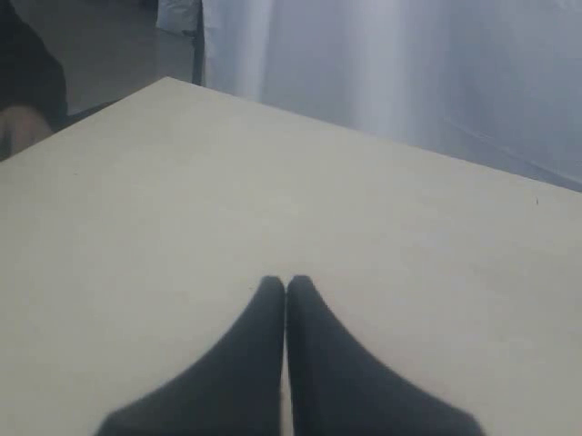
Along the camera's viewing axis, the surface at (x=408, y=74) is 74.5 centimeters out.
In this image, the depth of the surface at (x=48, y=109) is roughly 54.3 centimeters.
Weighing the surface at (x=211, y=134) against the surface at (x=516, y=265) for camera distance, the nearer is the surface at (x=516, y=265).
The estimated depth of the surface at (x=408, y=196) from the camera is 54.1 centimeters.
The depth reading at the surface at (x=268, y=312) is 9.5 centimeters.
